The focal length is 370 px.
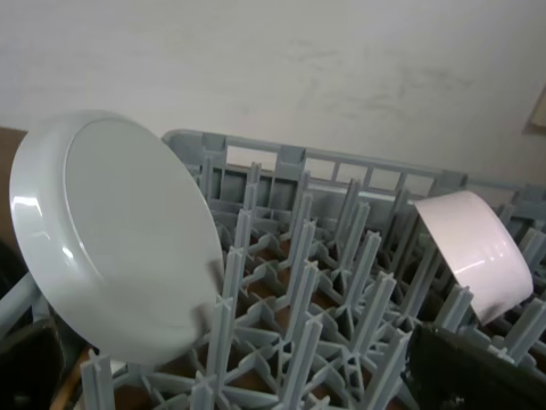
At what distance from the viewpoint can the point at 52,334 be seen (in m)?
0.086

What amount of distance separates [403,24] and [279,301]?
0.414 meters

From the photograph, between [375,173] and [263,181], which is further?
[375,173]

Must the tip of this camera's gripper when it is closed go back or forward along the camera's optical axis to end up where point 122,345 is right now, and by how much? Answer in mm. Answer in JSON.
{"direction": "forward", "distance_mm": 99}

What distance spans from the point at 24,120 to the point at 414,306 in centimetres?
66.6

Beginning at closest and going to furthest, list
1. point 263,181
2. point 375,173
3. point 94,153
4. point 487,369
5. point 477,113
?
point 487,369 < point 94,153 < point 263,181 < point 375,173 < point 477,113

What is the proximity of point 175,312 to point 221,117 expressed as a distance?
0.416 metres

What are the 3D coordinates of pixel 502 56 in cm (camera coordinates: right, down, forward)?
(30.8, -20.1, 52.9)

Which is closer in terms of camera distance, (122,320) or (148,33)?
(122,320)

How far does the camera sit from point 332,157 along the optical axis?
44.8 centimetres

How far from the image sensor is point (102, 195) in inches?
8.30

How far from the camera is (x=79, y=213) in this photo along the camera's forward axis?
188 mm

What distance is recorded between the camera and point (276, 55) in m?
0.543

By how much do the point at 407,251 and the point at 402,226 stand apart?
60 mm

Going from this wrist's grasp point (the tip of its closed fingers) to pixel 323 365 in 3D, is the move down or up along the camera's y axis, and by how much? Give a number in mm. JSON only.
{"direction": "down", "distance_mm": 83}

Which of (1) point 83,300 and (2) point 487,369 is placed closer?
(2) point 487,369

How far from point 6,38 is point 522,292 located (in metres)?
0.742

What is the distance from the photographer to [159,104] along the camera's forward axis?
58.4 cm

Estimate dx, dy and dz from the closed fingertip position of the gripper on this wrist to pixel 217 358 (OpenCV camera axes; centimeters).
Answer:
(-2.6, 6.3, 13.9)

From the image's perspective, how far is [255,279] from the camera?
362mm

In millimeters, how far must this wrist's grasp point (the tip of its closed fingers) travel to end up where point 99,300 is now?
119

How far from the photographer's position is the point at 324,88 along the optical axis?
1.839 feet

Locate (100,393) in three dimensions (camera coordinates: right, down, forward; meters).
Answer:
(-0.084, 0.092, 0.171)

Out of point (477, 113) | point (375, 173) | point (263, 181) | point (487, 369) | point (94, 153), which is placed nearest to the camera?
point (487, 369)

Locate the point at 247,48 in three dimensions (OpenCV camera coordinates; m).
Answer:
(-0.038, -0.230, 0.541)

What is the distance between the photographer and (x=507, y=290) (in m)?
0.298

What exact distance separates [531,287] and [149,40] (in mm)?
551
